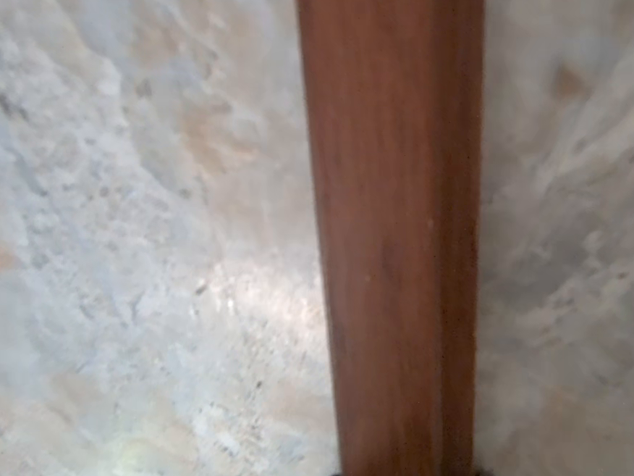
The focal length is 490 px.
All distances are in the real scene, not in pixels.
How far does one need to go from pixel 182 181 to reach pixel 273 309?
2.6 centimetres

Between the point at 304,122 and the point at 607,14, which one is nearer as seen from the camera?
the point at 607,14

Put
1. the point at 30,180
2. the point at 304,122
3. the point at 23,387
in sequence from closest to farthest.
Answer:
1. the point at 304,122
2. the point at 30,180
3. the point at 23,387

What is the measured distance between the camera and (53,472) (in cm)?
13.0

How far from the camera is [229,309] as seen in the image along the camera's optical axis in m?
0.097

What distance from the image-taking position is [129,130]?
3.53 inches

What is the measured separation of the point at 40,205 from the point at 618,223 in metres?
0.101

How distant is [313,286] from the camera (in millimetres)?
89

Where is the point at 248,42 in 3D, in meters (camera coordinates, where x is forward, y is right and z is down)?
(0.077, -0.009, -0.028)

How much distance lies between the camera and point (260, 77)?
0.078 meters

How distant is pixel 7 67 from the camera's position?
0.093 m

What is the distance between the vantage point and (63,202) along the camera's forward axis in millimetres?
100

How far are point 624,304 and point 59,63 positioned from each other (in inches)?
3.90

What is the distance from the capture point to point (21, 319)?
0.375ft

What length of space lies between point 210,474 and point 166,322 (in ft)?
0.117

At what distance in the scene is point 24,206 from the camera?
4.04 inches

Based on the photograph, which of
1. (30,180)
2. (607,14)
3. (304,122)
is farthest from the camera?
(30,180)

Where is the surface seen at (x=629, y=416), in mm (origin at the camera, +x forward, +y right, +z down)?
(77, 55, 30)

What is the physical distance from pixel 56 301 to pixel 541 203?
0.094 metres

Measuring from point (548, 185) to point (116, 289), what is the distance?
0.267 ft

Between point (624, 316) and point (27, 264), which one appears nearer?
point (624, 316)

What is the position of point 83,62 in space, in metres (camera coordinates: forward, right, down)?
(0.088, -0.036, -0.026)

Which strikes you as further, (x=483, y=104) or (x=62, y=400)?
(x=62, y=400)
